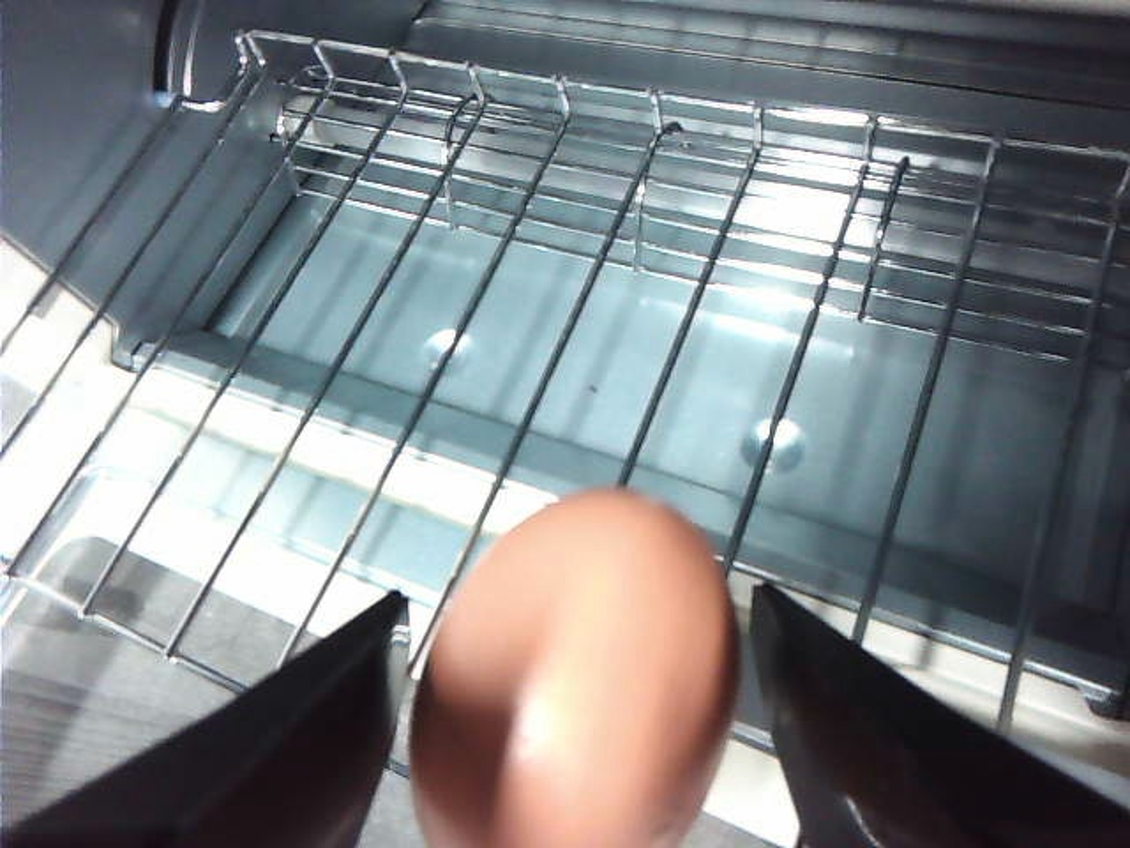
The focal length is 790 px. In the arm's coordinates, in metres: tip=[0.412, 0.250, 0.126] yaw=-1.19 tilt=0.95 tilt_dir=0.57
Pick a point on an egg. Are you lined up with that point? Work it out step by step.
Egg: at (574, 707)
Going straight down, the gripper lands at: (585, 613)
Offset right in the image ≈ 0.004 m
Offset up in the image ≈ -0.020 m
Image right, in the arm's axes = (cos(yaw), sin(yaw)) = (cos(-1.19), sin(-1.19)) = (0.372, -0.928)
Image up, in the arm's axes = (-sin(yaw), cos(yaw)) = (0.928, 0.372)
Move = offset right × image right + offset up × image up = 0.004 × (0.372, -0.928) + (-0.020) × (0.928, 0.372) = (-0.017, -0.011) m
Target = tip + move = (0.412, 0.250) + (-0.017, -0.011) = (0.395, 0.239) m
Distance to move = √((-0.017)² + (-0.011)²) = 0.02025 m
Lined up (within 0.02 m)? 0.02025 ≥ 0.02, so no
